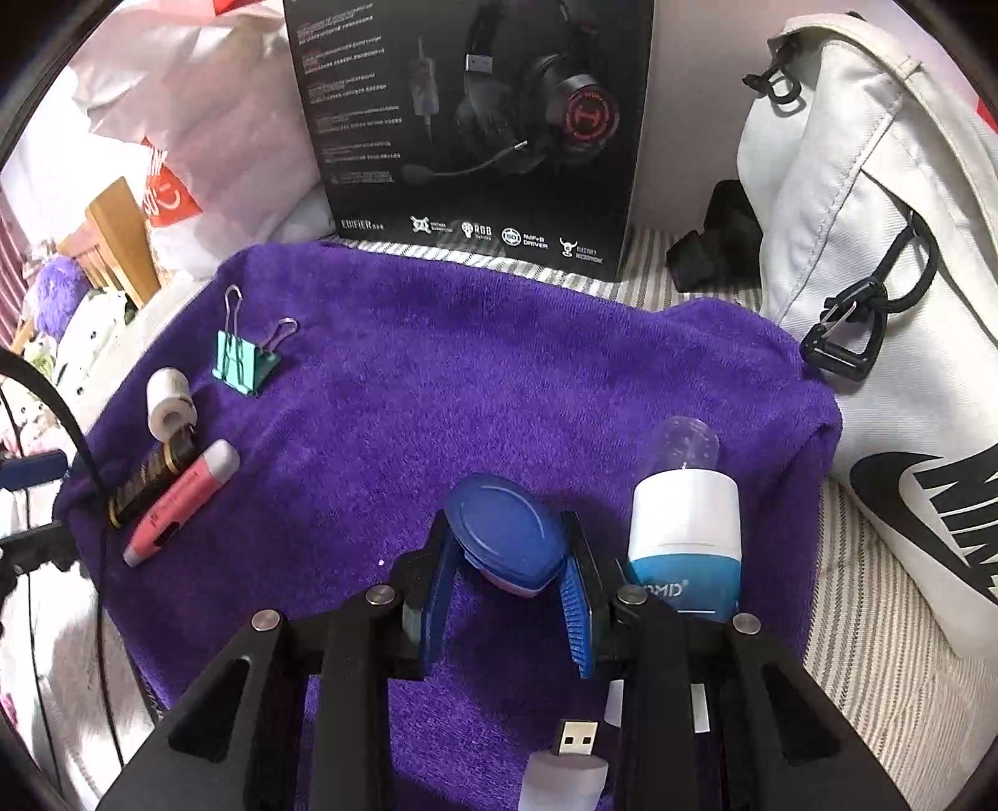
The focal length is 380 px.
The blue oval case appears at a camera distance of 3.7 inches.
The blue oval case has a width of 0.9 inches.
